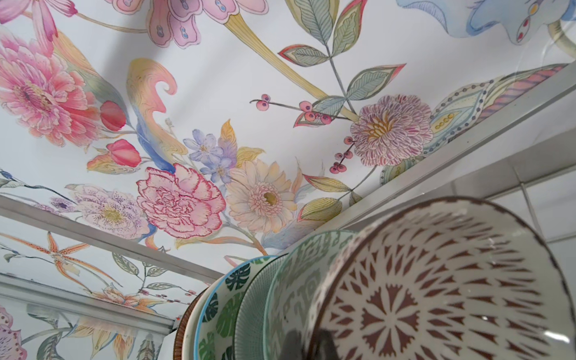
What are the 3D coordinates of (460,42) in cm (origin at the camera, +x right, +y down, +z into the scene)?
(15.6, -11.6, 24.3)

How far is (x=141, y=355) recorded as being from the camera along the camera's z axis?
2.267 feet

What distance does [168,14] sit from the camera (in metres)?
0.25

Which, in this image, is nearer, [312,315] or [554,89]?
[312,315]

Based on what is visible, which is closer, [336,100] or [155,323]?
[336,100]

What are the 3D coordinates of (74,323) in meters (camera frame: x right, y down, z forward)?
(-0.480, 0.306, 0.649)

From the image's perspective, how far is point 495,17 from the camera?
22.8 centimetres

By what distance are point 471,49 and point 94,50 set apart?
354 millimetres

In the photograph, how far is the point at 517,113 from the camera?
0.778 feet

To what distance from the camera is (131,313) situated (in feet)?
2.29

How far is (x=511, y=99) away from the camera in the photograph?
257 mm

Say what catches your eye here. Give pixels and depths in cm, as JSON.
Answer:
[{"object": "brown-patterned bowl", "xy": [446, 321], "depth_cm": 13.1}]

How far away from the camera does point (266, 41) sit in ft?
0.85

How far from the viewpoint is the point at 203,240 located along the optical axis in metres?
0.48

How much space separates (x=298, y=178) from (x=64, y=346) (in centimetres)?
65.1

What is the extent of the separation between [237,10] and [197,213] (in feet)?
0.92

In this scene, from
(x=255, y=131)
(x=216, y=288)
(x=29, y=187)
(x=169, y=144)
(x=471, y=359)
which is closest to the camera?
(x=471, y=359)

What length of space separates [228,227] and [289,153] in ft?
0.59
